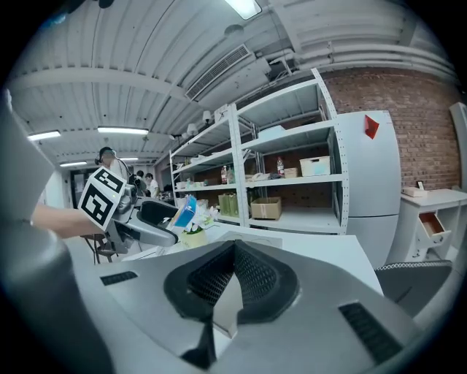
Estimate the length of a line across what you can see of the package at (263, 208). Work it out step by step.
Physical size ~ 29.9 cm
Edges: (251, 208), (281, 208)
Size in the image = 281 - 251 = 30 px
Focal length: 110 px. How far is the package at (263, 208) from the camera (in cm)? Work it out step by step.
Distance = focal length * physical size / size in the image = 110 * 29.9 / 30 = 109.6 cm
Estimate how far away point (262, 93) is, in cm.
150.9
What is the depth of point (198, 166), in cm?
198.6
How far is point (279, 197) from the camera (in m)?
1.24
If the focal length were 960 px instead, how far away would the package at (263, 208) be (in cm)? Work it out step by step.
Distance = focal length * physical size / size in the image = 960 * 29.9 / 30 = 956.8 cm
